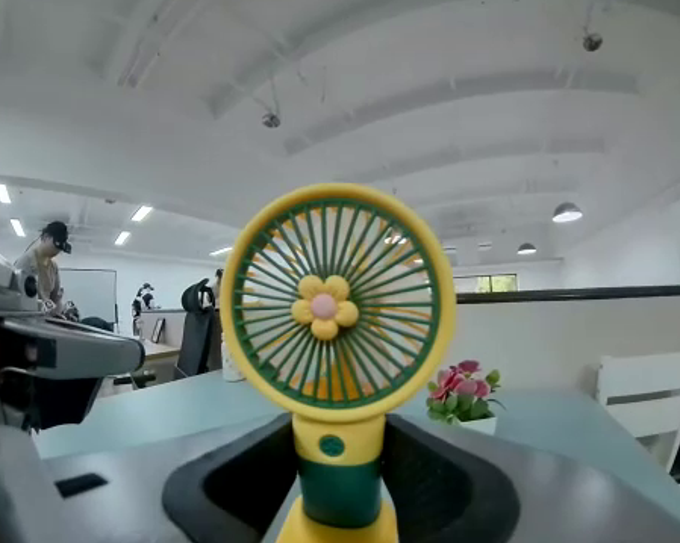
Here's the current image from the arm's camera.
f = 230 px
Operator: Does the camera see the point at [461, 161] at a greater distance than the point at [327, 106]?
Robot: Yes
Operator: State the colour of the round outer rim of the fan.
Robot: Yellow
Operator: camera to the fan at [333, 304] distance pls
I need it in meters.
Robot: 0.07
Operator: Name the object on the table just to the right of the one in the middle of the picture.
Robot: It is a small potted plant with flowers.
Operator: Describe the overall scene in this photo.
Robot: A handheld fan with a flower-shaped centre stands upright between dark gripper jaws, in front of a pale table. Behind it is a bright white room with ceiling lights, a potted plant with flowers on the right, and a person in a dark cap on the left.
